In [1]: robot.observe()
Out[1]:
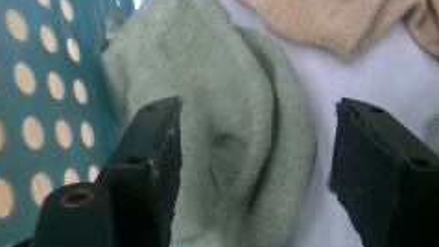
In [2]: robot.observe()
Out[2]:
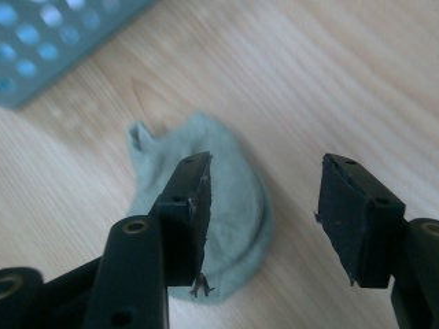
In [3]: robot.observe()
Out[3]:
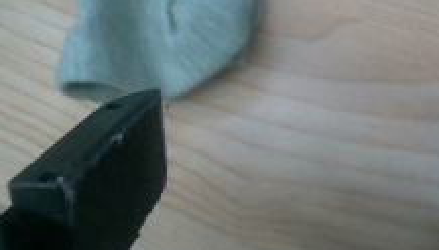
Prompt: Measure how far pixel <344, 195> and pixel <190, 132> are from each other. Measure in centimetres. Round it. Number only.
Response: 6

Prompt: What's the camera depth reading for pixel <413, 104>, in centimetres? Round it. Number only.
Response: 14

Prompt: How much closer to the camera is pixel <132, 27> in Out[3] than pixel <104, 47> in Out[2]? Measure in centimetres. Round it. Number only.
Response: 3

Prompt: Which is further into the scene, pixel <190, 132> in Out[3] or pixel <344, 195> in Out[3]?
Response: pixel <190, 132> in Out[3]

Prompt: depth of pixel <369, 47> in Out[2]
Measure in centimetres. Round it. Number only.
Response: 18

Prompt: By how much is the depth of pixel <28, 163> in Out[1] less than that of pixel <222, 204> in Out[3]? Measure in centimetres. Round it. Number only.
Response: 4

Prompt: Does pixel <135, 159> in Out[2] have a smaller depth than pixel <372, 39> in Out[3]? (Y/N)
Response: N

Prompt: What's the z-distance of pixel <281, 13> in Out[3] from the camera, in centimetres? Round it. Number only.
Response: 16

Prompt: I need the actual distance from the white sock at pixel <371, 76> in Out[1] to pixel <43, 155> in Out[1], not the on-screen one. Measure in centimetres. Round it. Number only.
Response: 10

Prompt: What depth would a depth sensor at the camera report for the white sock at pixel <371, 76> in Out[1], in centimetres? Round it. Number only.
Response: 13

